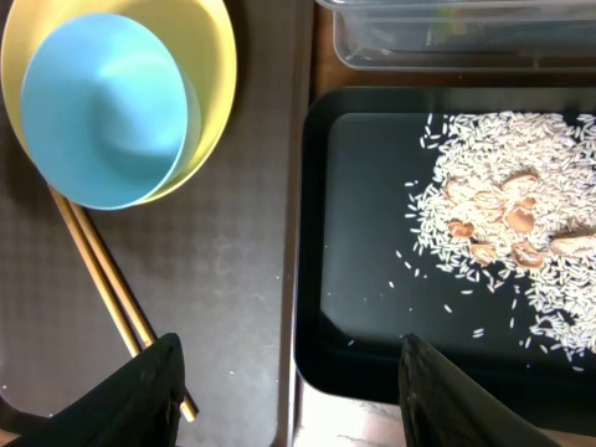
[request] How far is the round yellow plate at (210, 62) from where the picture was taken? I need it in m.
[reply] Its depth is about 0.270m.
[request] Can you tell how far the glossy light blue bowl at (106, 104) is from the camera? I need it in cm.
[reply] Depth: 29.4cm.
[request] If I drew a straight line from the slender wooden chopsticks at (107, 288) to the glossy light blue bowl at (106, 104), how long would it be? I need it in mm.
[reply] I'd say 143mm.
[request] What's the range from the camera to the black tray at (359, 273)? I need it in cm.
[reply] Its depth is about 27.7cm.
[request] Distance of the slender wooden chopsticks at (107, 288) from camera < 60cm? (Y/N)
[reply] Y
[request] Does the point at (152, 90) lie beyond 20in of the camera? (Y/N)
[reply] N
